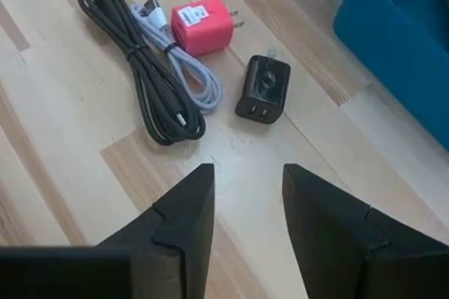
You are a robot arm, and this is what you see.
[request] Tell me the sideways distance I'd have to cover to line up with the black charger seen at [263, 88]. Use a full sentence.
[reply] Taken left-right from the claw, the black charger seen at [263, 88] is located 2.2 centimeters right.
[request] Compute the distance along the gripper's forward axis from the finger tips to the black charger seen at [263, 88]. Use a full sentence.
[reply] The approach-axis offset between the TCP and the black charger seen at [263, 88] is 14.2 centimeters.
[request] Distance and direction, both horizontal and vertical, from the gripper's aim to the pink charger seen at [201, 26]? Use a full sentence.
[reply] The end effector points straight at the pink charger seen at [201, 26] after shifting 2.2 centimeters left and 2.8 centimeters up.
[request] Checking: how far is the pink charger seen at [201, 26] from my camera right now? Use a full sentence.
[reply] The camera is separated from the pink charger seen at [201, 26] by 25.8 centimeters.
